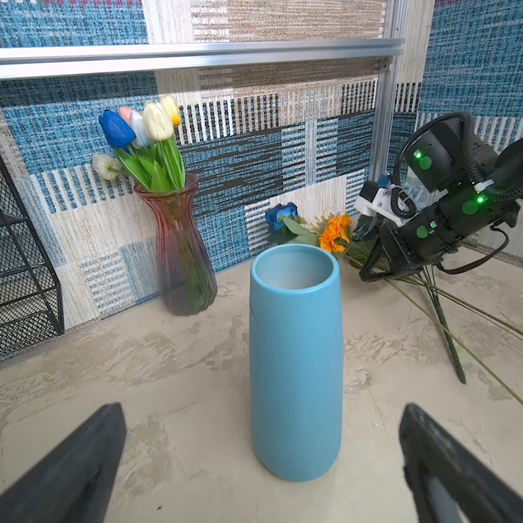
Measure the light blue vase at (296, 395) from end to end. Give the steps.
Actual size ≈ 21.9 cm
Edge pixels: (296, 244), (296, 481)
Size in pixels = 481 − 244 = 237 px
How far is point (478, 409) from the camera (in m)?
0.35
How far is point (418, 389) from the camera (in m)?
0.37
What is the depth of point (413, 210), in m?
0.43
